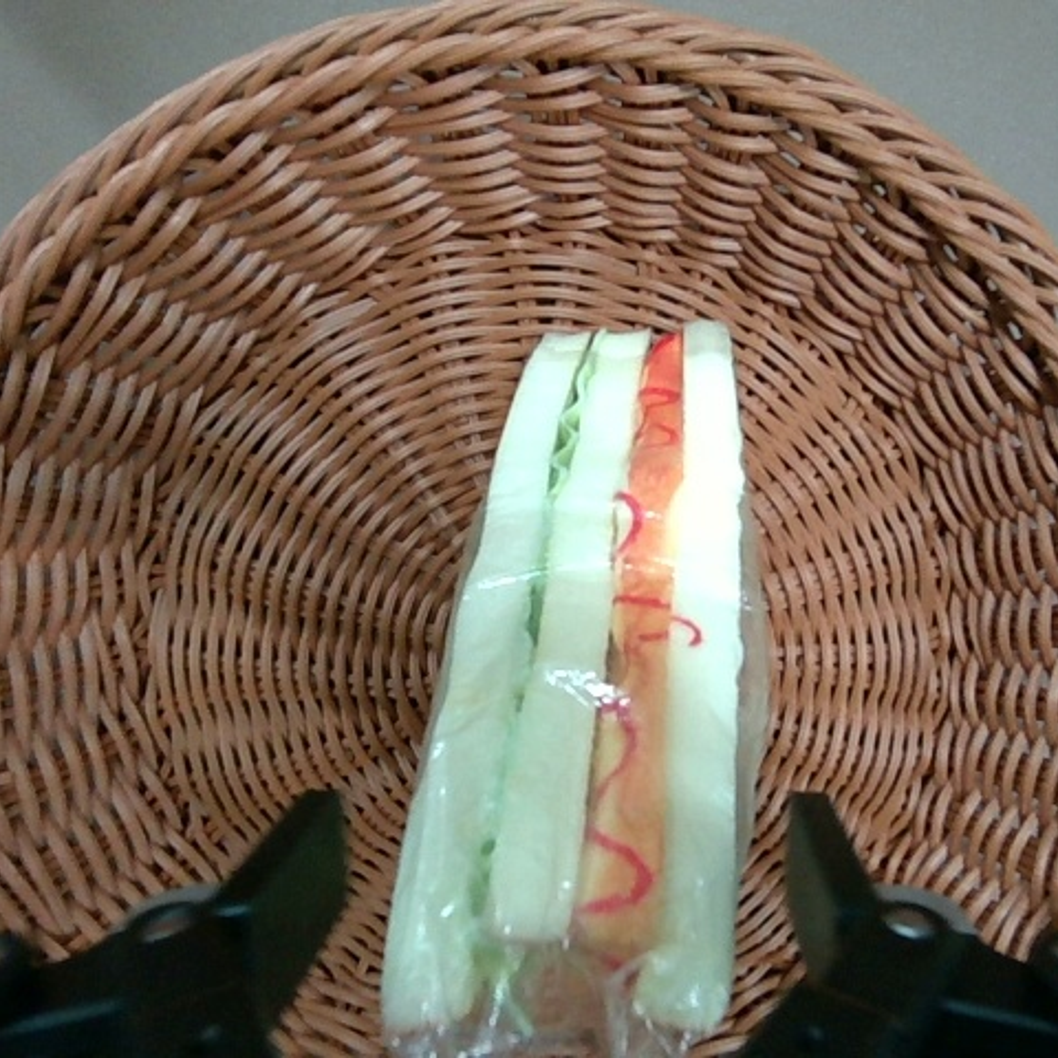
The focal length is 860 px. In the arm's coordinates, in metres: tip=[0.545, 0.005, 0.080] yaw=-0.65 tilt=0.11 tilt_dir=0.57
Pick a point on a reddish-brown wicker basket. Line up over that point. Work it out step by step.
Reddish-brown wicker basket: at (221, 375)
Going straight down, the gripper lands at: (572, 814)
Gap right in the picture ≈ -0.091 m
Gap up in the picture ≈ 0.093 m
Picture right, in the arm's axes = (cos(yaw), sin(yaw)) = (cos(-0.65), sin(-0.65)) = (0.796, -0.605)
Picture up, in the arm's axes = (-sin(yaw), cos(yaw)) = (0.605, 0.796)
Move = gap right × picture right + gap up × picture up = -0.091 × (0.796, -0.605) + 0.093 × (0.605, 0.796) = (-0.016, 0.129) m
Target = tip + move = (0.545, 0.005) + (-0.016, 0.129) = (0.529, 0.134) m
Distance to move = √((-0.016)² + 0.129²) = 0.130 m
Lined up before moving (within 0.02 m)? 0.130 ≥ 0.02, so no
